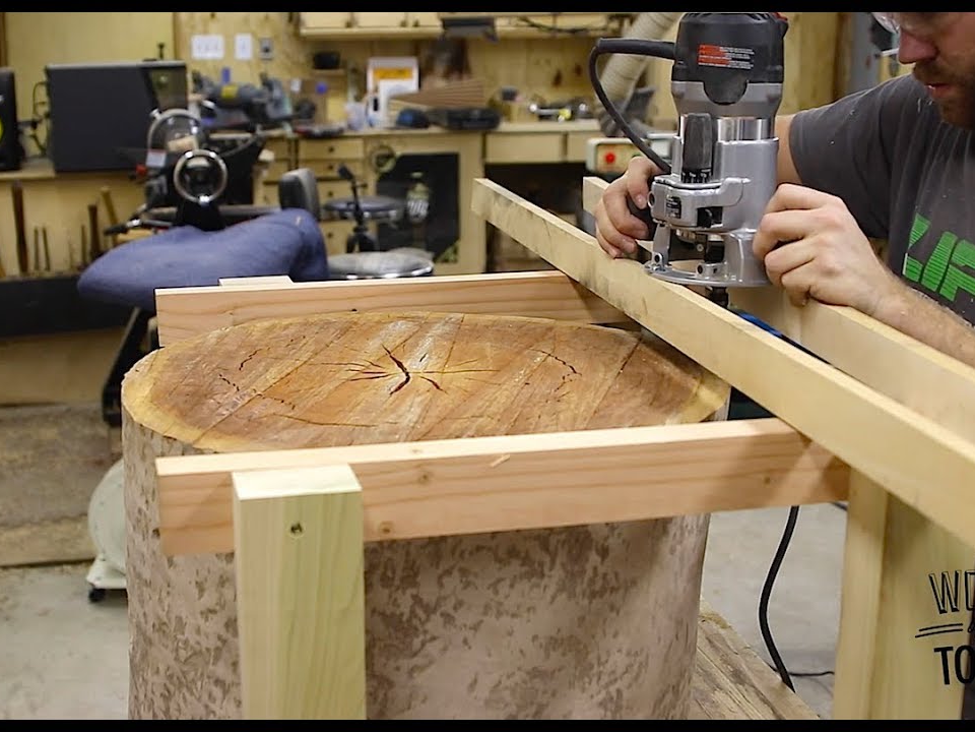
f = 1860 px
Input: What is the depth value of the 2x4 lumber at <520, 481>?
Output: It's about 177.0 cm away.
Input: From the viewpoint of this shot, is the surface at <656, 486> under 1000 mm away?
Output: No
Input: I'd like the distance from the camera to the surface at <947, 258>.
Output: Estimated at 212.3 cm.
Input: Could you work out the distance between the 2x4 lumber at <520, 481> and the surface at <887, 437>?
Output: roughly 34.3 cm
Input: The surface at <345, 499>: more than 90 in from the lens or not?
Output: No
